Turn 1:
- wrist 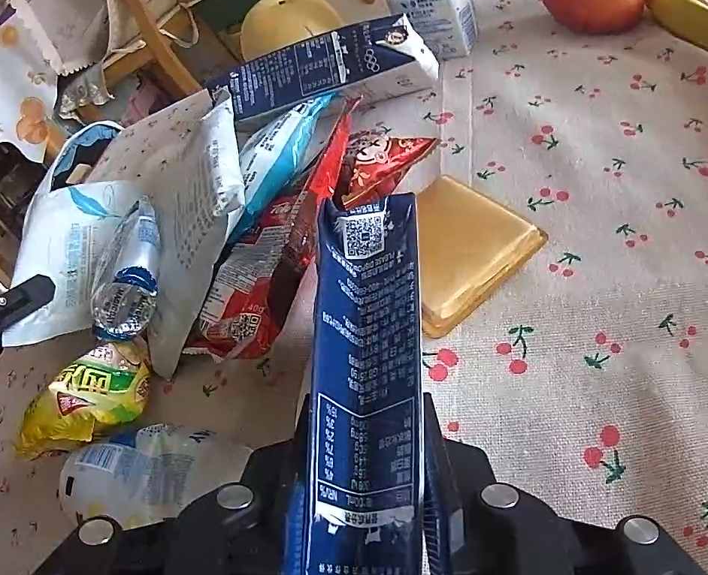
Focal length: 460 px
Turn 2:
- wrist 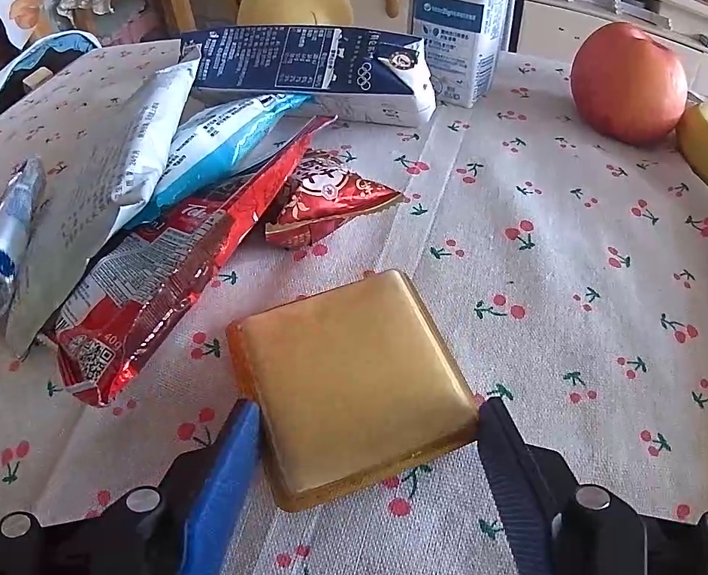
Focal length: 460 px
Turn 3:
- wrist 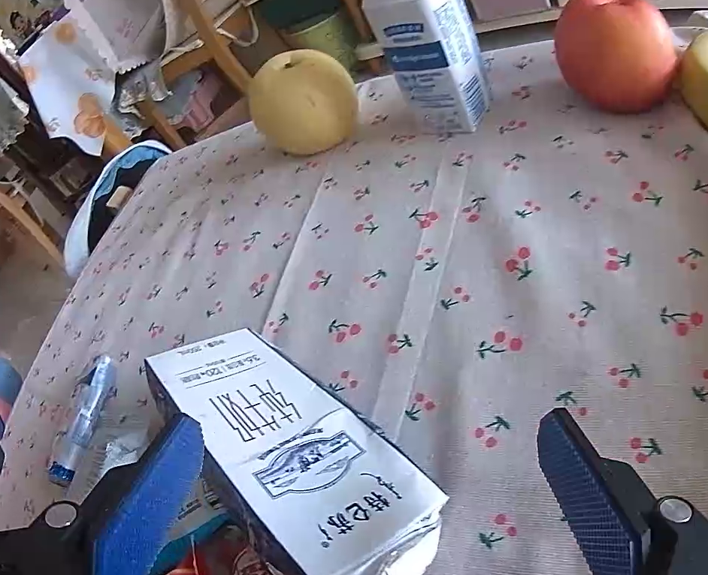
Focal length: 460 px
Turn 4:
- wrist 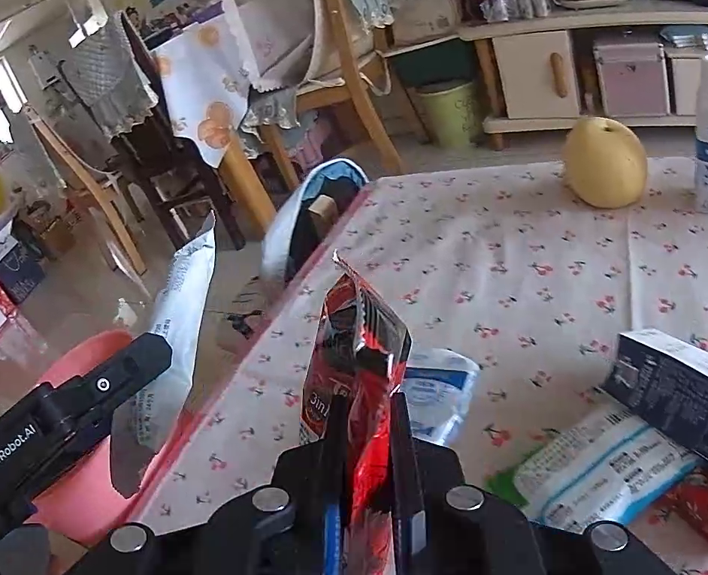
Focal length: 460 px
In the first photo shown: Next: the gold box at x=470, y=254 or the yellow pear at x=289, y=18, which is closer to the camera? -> the gold box
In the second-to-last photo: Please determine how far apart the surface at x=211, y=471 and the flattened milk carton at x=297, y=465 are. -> 1.4 inches
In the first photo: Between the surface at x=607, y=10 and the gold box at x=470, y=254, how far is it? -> 8.3 inches
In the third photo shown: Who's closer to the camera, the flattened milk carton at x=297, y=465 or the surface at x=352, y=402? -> the flattened milk carton at x=297, y=465
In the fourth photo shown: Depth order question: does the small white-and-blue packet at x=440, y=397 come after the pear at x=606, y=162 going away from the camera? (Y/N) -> N
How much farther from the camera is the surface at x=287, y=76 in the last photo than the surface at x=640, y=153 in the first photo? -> 46.8 inches
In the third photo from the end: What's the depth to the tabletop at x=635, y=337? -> 5.9 inches
